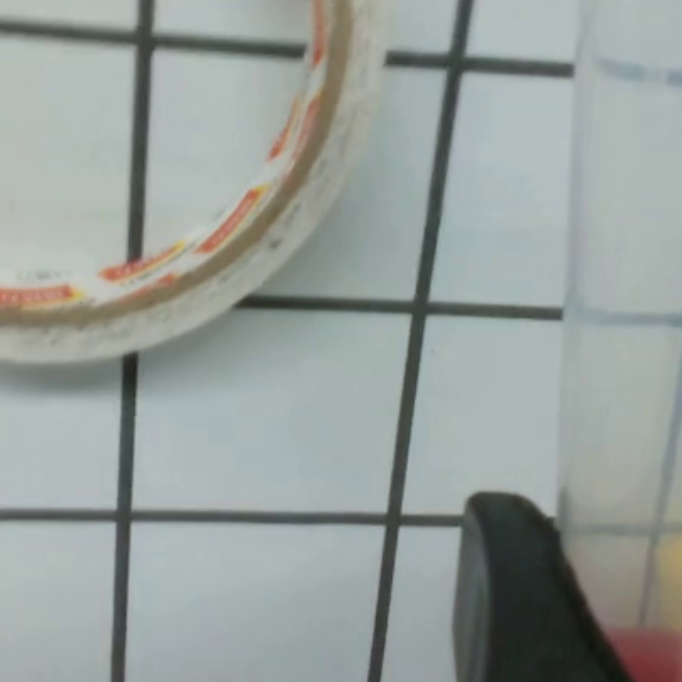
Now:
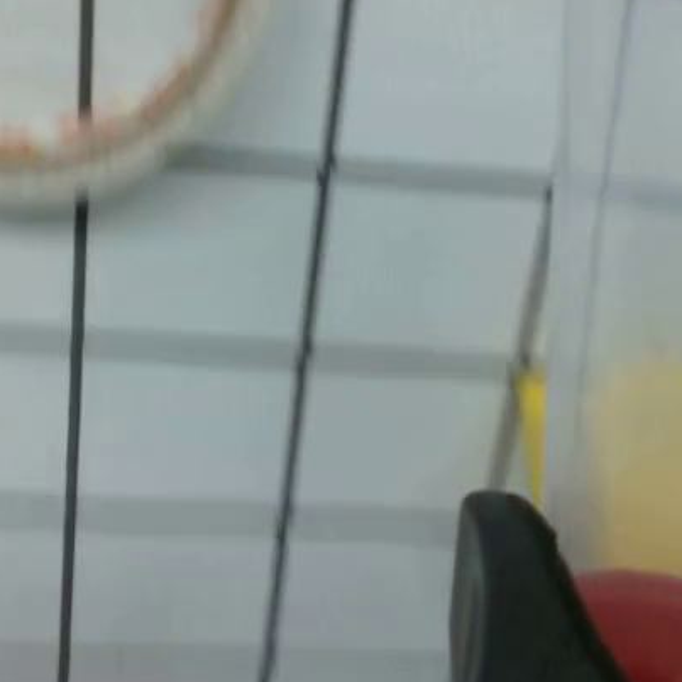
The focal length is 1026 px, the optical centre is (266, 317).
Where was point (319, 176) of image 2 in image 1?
[415, 307]
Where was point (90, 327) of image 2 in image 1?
[139, 501]
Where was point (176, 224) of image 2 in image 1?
[241, 368]
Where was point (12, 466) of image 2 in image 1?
[44, 667]
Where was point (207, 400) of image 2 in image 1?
[279, 577]
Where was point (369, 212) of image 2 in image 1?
[472, 346]
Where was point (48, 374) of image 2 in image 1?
[87, 554]
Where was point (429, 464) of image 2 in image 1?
hidden
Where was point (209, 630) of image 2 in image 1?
out of view
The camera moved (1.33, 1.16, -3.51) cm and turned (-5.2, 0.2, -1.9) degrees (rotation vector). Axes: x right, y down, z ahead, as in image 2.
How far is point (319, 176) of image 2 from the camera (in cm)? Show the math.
Match in image 1: (415, 307)
Lens distortion: small
Without the rotation = (415, 307) rotated by (5.2, -0.2, 1.9) degrees = (414, 219)
Parallax in x = 414 - 319 = 95 px
Pixels from centre = 414 - 266 = 148 px
Depth = (focal length × move right - pixels from centre × move ahead) / parallax = (1026 × 1.33 - 148 × (-3.51)) / 95 = (1364.58 - (-519.48)) / 95 = 1884.06 / 95 = 19.8 cm
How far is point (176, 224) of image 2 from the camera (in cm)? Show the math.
Match in image 1: (241, 368)
Lens distortion: small
Without the rotation = (241, 368) rotated by (5.2, -0.2, 1.9) degrees = (237, 274)
Parallax in x = 237 - 176 = 61 px
Pixels from centre = 237 - 266 = -29 px
Depth = (focal length × move right - pixels from centre × move ahead) / parallax = (1026 × 1.33 - (-29) × (-3.51)) / 61 = (1364.58 - 101.79) / 61 = 1262.79 / 61 = 20.7 cm
